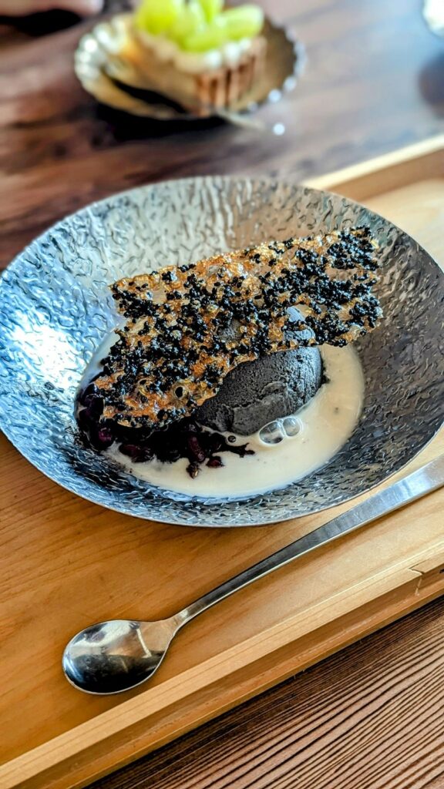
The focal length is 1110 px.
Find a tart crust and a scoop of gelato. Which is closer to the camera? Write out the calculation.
Tart crust: pixel (201, 83), depth ≈ 64.9 cm
Scoop of gelato: pixel (264, 389), depth ≈ 45.5 cm
Comparison: 45.5 < 64.9
Closer: scoop of gelato
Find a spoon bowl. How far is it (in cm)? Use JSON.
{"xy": [116, 654], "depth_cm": 39.9}
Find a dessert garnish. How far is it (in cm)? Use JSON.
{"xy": [229, 322], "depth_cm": 43.5}
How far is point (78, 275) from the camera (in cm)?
49.7
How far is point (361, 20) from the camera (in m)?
0.771
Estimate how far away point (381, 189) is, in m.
0.557
